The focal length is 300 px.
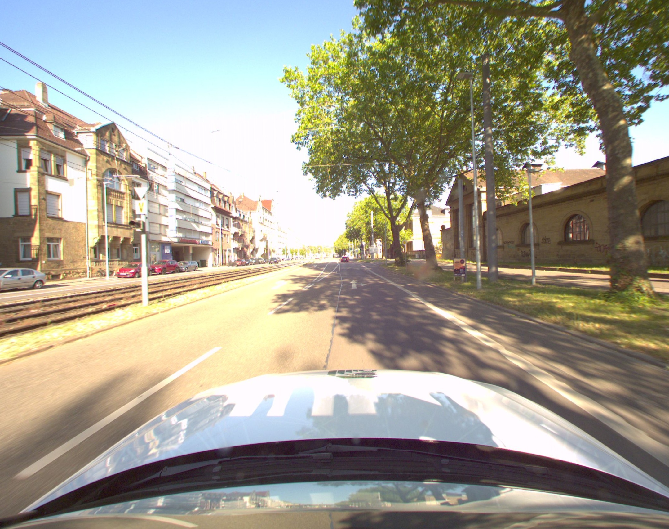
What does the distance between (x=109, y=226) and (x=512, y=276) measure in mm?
36768

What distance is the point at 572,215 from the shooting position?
789 inches

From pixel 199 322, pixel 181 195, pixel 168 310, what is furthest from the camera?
pixel 181 195

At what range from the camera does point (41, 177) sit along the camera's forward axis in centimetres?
2603

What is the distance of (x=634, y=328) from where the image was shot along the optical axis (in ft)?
17.1

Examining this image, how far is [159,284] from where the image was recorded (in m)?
19.8

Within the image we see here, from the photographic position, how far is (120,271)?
29.6 metres

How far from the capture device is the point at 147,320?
7710 mm

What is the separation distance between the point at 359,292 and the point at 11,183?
3118 centimetres

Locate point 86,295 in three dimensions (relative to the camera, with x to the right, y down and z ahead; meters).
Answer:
(-11.37, 1.39, 14.50)

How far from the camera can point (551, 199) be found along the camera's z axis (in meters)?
21.9

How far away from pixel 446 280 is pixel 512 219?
15928 millimetres

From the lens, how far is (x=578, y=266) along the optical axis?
1613 cm

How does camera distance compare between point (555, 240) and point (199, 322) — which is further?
point (555, 240)

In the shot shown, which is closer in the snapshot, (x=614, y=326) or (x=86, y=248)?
(x=614, y=326)

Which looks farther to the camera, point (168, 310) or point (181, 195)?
point (181, 195)

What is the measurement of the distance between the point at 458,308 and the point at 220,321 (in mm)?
6565

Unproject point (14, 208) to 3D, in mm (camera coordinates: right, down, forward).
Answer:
(-26058, -4525, 25746)

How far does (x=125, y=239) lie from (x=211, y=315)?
3397 cm

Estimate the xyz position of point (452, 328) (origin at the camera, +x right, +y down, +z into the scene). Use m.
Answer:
(2.51, 1.32, 6.30)

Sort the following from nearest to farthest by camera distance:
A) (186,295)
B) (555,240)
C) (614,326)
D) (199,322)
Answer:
(614,326) → (199,322) → (186,295) → (555,240)

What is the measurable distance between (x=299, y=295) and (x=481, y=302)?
263 inches

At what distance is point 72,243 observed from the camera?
28807 millimetres
